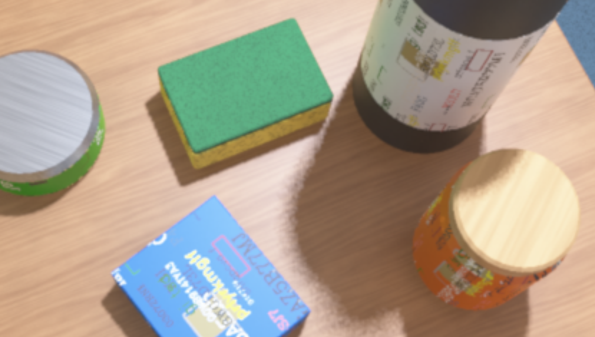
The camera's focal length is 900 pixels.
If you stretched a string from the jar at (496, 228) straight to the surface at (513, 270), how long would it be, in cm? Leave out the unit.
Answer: 2.2
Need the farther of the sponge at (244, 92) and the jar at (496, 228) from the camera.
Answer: sponge
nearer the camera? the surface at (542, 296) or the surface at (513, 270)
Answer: surface at (513, 270)
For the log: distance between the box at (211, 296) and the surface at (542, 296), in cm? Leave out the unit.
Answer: 20.3
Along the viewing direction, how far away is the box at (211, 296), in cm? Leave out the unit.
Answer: 50.4
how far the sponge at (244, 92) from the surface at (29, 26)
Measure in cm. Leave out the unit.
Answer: 15.5
